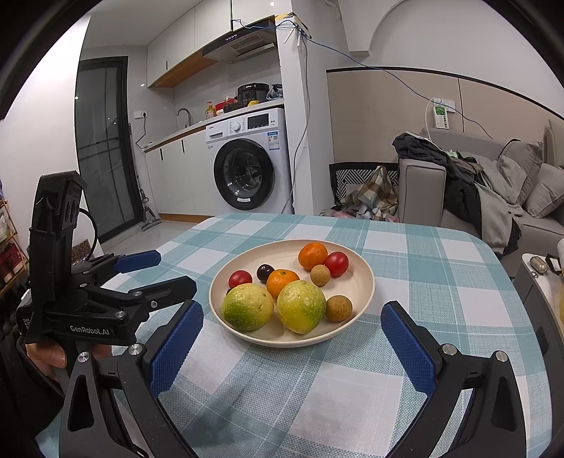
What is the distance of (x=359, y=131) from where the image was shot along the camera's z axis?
1.414 m

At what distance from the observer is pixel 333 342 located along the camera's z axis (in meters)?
0.195

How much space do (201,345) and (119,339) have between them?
0.420 feet

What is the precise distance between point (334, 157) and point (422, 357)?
172.6 centimetres

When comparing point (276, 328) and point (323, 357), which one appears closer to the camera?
point (323, 357)

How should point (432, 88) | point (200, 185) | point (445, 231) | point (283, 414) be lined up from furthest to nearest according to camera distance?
point (200, 185) → point (432, 88) → point (445, 231) → point (283, 414)

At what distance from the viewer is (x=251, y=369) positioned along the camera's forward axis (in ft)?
0.573

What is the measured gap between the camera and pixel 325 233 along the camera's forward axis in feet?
1.380

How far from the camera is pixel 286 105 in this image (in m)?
1.051

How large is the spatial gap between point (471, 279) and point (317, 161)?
120.0 centimetres

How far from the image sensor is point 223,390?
0.500ft

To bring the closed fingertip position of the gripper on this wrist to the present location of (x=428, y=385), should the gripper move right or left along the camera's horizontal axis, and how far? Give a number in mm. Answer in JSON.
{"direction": "right", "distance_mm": 49}

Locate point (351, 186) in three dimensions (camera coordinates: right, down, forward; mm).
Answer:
(461, -441, 1583)

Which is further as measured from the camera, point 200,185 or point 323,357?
point 200,185

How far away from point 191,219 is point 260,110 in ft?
4.212

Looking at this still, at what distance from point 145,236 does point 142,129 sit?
1.239 m

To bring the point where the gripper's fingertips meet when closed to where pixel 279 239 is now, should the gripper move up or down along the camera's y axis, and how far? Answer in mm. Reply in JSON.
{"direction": "up", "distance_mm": 46}

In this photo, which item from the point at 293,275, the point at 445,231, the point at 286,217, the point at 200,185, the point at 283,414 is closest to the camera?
the point at 283,414

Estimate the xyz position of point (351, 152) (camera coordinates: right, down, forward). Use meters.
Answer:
(0.459, -0.708, 1.519)

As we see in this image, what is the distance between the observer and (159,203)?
214.8 cm

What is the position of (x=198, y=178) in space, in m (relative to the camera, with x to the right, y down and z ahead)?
(-0.804, -0.568, 1.674)

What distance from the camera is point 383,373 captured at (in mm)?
153

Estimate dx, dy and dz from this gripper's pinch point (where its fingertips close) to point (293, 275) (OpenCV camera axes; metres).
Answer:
(0.001, -0.001, 0.117)

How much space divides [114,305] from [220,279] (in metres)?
0.171

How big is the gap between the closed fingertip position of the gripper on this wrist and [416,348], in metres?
0.078

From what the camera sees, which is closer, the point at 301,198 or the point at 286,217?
the point at 286,217

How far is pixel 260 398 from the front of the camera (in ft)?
0.479
